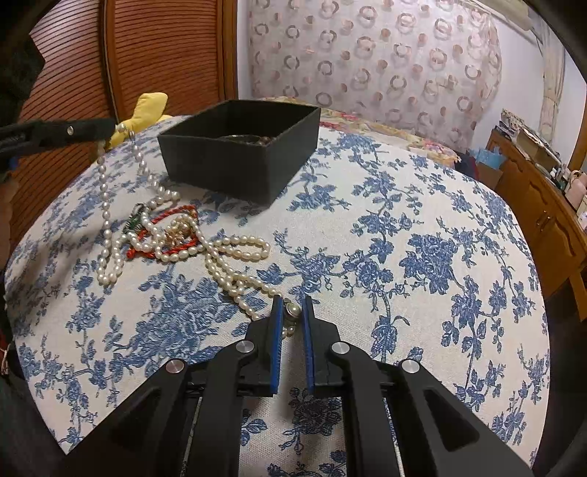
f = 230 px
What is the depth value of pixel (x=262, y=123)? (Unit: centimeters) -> 25.0 centimeters.
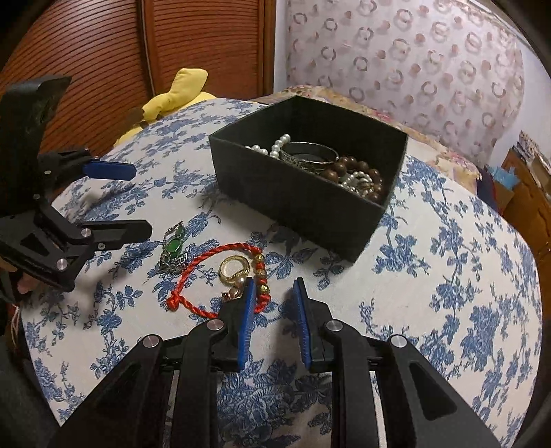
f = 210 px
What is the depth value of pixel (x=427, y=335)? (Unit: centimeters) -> 10.4 centimeters.
